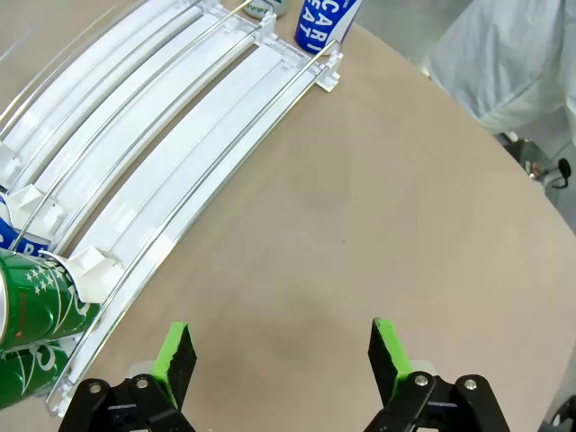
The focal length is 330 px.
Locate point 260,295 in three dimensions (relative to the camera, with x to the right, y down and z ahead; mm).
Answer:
(-22, 55, 250)

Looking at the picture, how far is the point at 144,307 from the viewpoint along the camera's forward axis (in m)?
0.233

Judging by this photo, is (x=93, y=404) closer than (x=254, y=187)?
Yes

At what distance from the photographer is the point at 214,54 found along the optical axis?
0.280 m

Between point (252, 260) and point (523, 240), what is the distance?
30.3 cm

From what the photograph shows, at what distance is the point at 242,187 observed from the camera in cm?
26.5

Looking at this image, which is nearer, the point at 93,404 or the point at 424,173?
the point at 93,404

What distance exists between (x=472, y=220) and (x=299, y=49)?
0.249m

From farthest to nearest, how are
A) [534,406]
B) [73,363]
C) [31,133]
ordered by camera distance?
[534,406], [31,133], [73,363]

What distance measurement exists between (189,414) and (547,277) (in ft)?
1.358

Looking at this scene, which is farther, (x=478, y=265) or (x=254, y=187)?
(x=478, y=265)

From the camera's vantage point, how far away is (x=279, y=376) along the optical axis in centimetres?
24.0

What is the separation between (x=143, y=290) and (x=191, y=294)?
0.039m

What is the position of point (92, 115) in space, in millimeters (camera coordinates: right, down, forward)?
(-178, -99, 248)

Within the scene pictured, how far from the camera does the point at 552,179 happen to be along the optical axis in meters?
0.900

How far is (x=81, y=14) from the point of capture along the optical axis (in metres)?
0.272

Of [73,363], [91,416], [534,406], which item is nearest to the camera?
[91,416]

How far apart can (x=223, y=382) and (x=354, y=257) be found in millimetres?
146

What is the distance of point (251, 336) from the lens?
9.57 inches

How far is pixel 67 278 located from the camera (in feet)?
0.519

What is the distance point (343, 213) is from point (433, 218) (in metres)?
0.092

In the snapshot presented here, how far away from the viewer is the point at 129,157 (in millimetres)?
247

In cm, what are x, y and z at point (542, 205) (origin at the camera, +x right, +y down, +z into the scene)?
(31.9, -2.5, 32.6)
